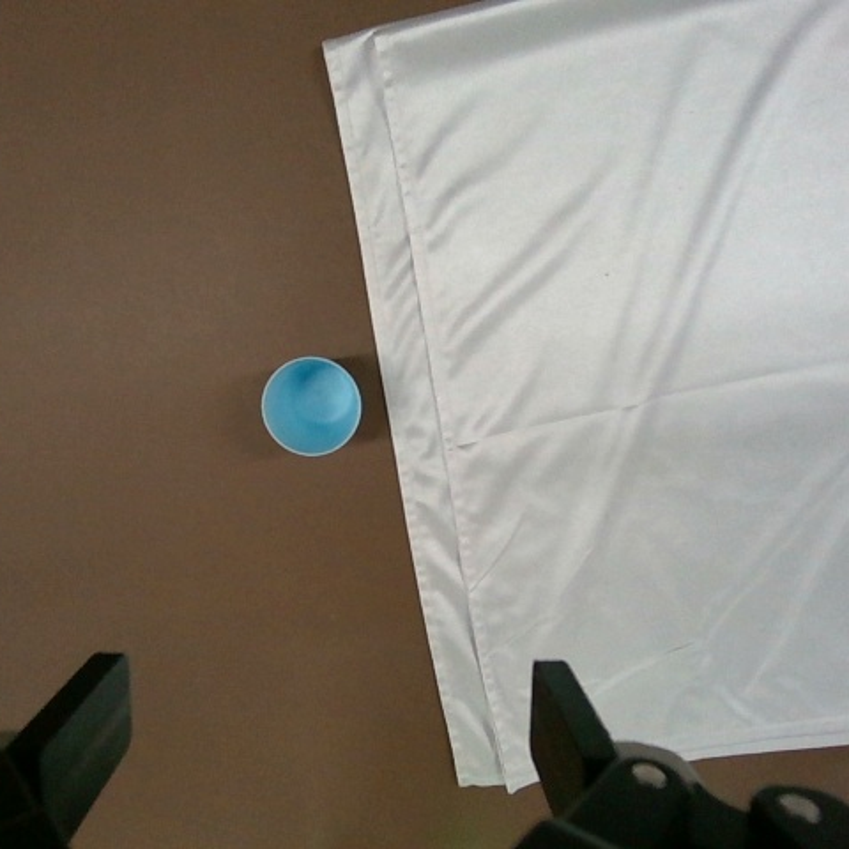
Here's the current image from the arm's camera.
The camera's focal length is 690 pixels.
<question>Please determine how far apart the blue cup seen at (312, 402) and the cloth seen at (646, 216) are.
[A] 1257 millimetres
[B] 505 millimetres
[C] 320 millimetres
[D] 797 millimetres</question>
<answer>[C]</answer>
<question>Judging by the image, how wide do you think the blue cup is?
[A] 83 millimetres
[B] 37 millimetres
[C] 55 millimetres</question>
<answer>[A]</answer>
